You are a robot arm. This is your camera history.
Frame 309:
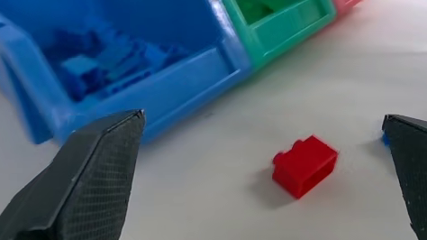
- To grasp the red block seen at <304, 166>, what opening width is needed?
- 2.4 centimeters
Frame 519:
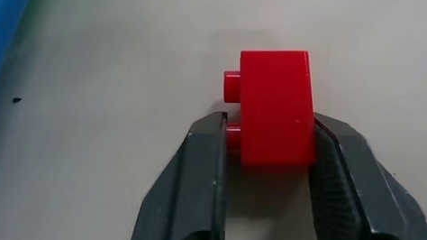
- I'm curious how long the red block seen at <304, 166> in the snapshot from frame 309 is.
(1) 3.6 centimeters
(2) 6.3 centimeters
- 1
